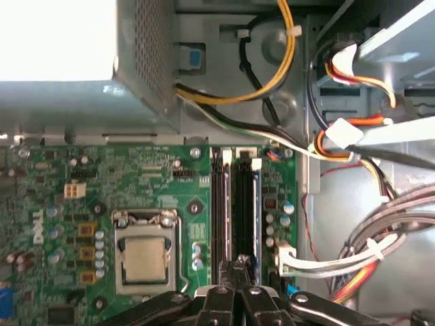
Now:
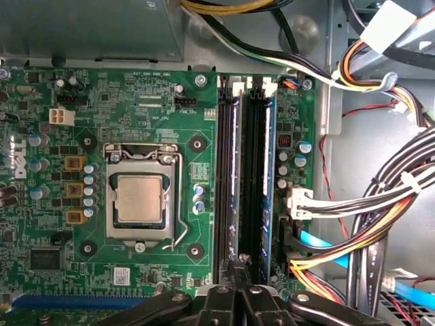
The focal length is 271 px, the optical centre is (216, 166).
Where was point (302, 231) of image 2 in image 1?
[289, 285]
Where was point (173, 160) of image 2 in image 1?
[174, 223]
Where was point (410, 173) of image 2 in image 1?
[374, 239]
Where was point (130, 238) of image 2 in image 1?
[137, 293]
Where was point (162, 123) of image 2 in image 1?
[163, 191]
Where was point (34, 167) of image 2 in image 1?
[51, 235]
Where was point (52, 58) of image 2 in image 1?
[64, 135]
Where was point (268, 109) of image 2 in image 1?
[255, 180]
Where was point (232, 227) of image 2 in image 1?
hidden
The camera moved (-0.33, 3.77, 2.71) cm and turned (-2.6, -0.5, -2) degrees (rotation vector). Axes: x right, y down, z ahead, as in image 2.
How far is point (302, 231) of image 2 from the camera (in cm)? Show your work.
In image 1: (289, 285)
Lens distortion: small
Corrected for the turn = (289, 285) rotated by (2.6, 0.5, 2) degrees = (286, 273)
Shift in y = 273 - 231 = 42 px
Pixels from centre = 273 - 166 = 107 px
Depth = (focal length · move down - pixels from centre · move ahead) / shift = (271 · 3.77 - 107 · 2.71) / 42 = (1021.67 - 289.97) / 42 = 731.7 / 42 = 17.4 cm
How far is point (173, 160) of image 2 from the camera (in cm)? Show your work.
In image 1: (174, 223)
Lens distortion: small
Corrected for the turn = (174, 223) rotated by (2.6, 0.5, 2) degrees = (175, 209)
Shift in y = 209 - 160 = 49 px
Pixels from centre = 209 - 166 = 43 px
Depth = (focal length · move down - pixels from centre · move ahead) / shift = (271 · 3.77 - 43 · 2.71) / 49 = (1021.67 - 116.53) / 49 = 905.14 / 49 = 18.5 cm
